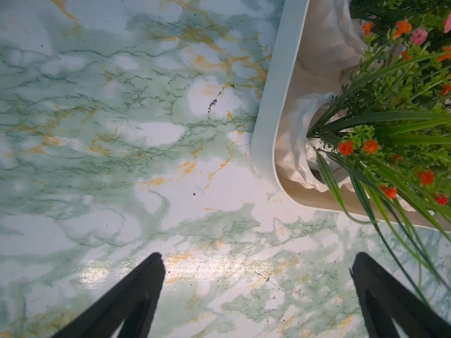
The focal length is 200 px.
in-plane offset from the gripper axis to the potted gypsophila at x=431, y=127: Right 12 centimeters, up 4 centimeters.
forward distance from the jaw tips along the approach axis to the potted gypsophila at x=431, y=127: 6 centimeters.
